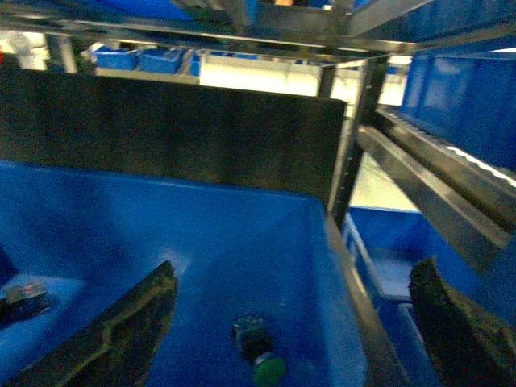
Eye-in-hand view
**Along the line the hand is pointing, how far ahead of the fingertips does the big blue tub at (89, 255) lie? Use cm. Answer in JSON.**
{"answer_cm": 24.6}

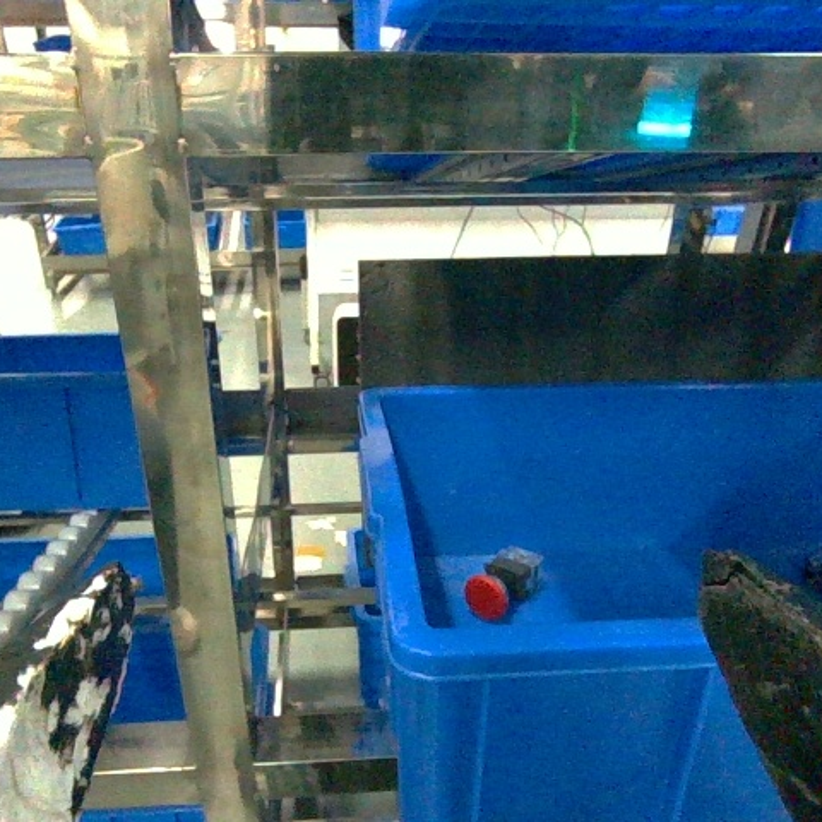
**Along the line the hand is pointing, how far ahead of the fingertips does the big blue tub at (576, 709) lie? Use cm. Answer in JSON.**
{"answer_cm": 11.7}

